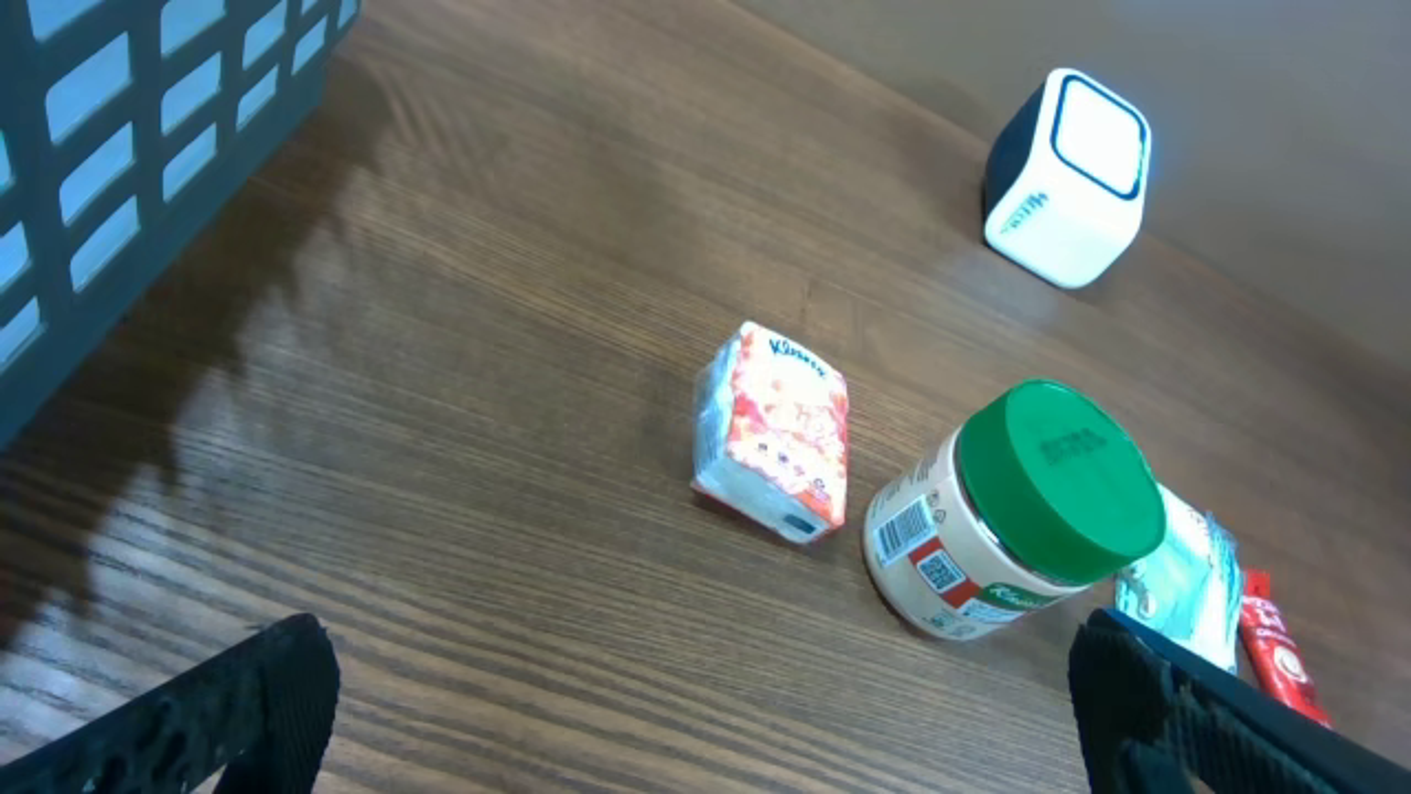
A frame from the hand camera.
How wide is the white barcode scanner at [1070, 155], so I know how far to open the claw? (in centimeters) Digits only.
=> 11.6
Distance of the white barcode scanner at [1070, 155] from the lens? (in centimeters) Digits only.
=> 45.3
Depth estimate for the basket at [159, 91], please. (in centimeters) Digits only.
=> 16.2
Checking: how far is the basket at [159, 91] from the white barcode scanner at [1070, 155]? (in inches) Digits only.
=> 18.4
